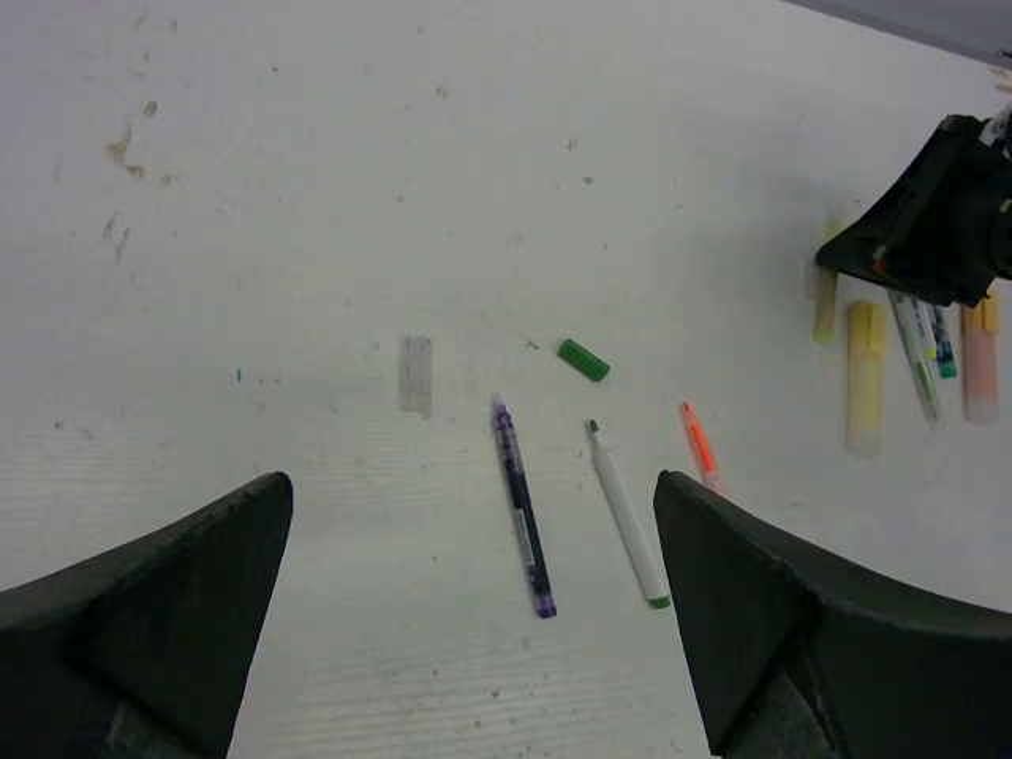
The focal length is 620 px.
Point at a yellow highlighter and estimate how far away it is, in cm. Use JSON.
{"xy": [865, 351], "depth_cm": 44.1}
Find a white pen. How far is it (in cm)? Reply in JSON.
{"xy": [652, 581], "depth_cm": 34.5}
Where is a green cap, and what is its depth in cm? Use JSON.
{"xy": [574, 354], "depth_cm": 36.4}
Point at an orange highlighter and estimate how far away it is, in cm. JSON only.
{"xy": [698, 438], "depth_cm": 38.2}
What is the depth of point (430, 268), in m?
0.353
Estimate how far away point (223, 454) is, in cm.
29.3
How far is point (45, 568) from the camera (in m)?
0.258
